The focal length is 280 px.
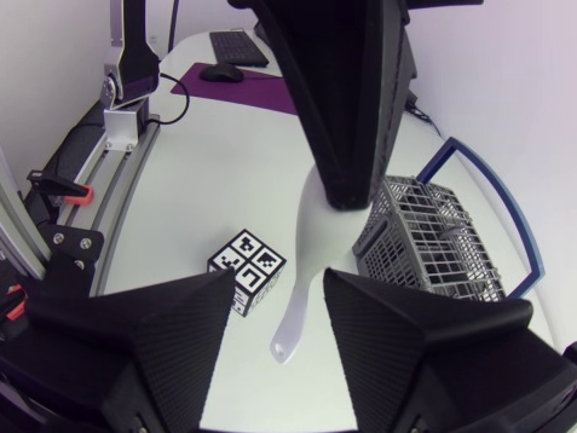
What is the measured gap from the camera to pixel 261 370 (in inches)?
10.34

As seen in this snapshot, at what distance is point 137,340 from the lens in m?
0.049

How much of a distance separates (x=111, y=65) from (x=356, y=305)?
0.410 metres

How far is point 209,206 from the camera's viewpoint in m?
0.390

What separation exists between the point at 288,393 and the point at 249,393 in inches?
1.63

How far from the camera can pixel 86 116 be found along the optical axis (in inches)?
66.43

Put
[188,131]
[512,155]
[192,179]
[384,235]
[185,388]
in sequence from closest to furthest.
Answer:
[185,388] → [384,235] → [192,179] → [188,131] → [512,155]

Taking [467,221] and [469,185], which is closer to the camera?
[467,221]

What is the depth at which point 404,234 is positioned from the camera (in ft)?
0.941

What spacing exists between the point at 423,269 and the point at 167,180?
0.374 meters

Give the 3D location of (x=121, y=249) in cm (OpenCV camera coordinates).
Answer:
(-21.2, 4.5, 30.3)

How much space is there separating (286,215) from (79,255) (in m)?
0.293

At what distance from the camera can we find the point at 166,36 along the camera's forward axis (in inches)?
80.18

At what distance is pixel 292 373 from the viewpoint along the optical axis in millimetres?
269

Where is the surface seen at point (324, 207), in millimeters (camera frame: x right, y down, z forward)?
(10, -3, 77)

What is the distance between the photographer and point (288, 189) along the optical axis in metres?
0.459

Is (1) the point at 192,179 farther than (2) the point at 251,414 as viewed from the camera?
Yes

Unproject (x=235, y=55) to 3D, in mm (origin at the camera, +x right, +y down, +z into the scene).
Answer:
(-179, -546, 805)

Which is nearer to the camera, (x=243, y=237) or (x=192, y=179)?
(x=243, y=237)

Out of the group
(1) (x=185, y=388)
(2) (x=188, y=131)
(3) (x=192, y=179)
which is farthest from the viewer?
(2) (x=188, y=131)

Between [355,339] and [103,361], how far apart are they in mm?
73

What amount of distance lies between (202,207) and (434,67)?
1.077 m

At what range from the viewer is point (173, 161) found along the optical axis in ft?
1.411
